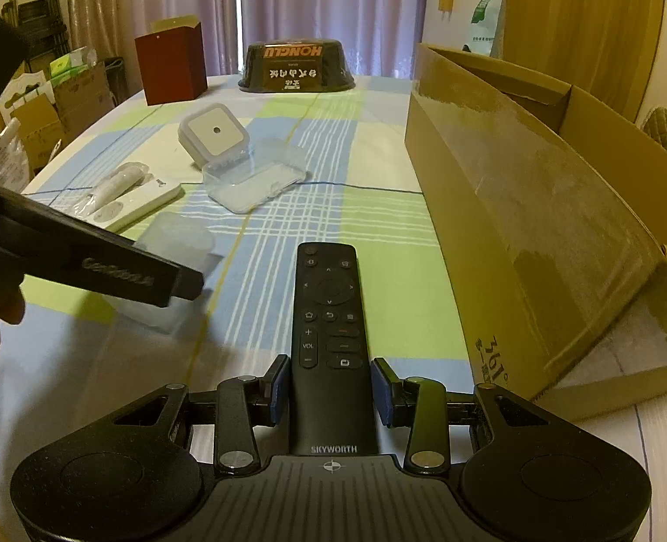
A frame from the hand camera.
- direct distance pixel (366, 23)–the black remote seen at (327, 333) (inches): 58.8
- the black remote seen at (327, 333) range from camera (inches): 5.9
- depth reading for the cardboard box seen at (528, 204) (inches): 4.5
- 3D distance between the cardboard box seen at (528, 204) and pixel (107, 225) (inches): 11.7
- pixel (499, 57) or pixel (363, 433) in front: pixel (363, 433)
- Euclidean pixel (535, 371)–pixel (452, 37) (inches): 40.2
